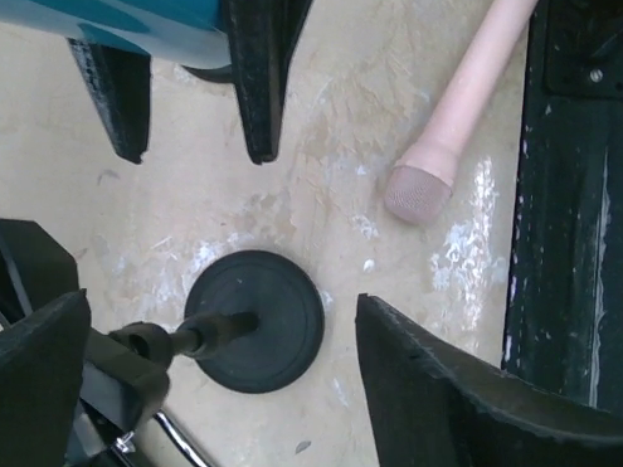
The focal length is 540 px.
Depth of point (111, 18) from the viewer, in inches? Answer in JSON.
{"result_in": 3.8}

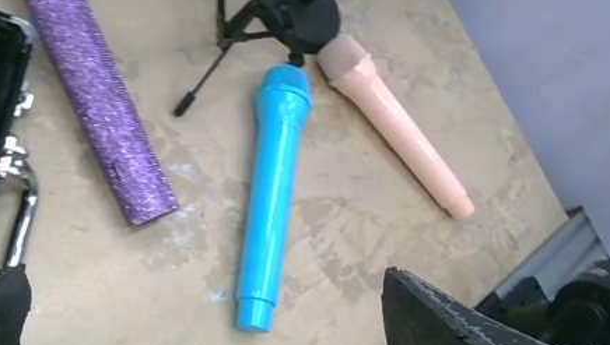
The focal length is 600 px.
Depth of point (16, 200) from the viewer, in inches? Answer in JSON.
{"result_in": 14.8}

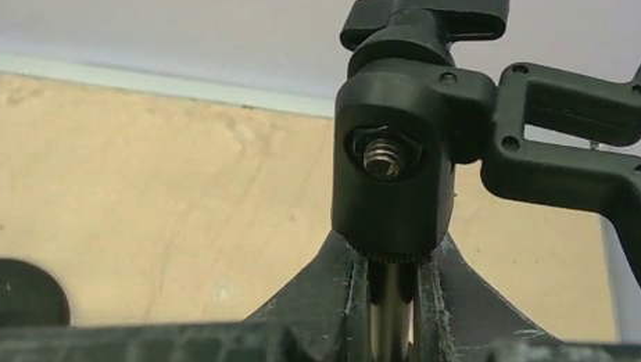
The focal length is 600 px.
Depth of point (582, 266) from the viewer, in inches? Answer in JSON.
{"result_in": 20.9}

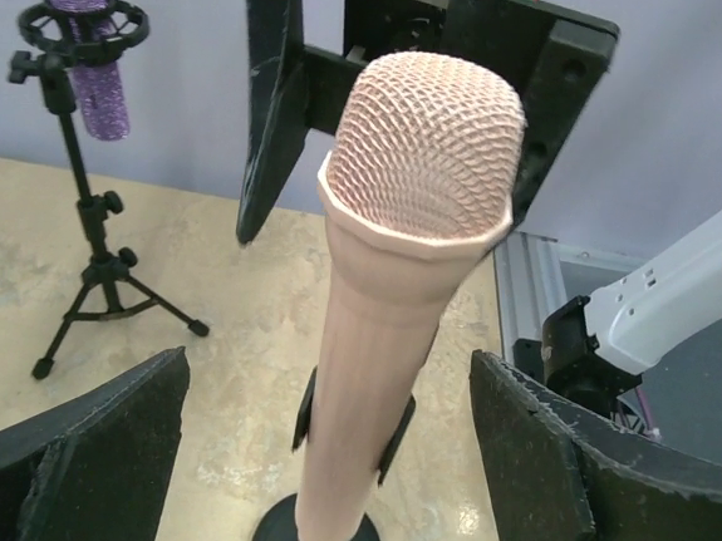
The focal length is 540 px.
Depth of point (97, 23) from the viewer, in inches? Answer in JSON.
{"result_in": 16.3}

